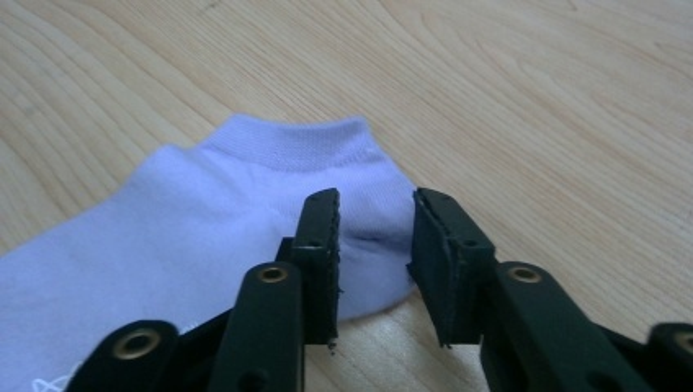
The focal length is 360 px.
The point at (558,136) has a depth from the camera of 0.133 m.
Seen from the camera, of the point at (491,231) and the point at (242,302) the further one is the point at (491,231).
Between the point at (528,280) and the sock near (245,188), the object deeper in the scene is the sock near (245,188).
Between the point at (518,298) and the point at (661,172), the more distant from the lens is the point at (661,172).
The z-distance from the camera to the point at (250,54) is 0.164 m.
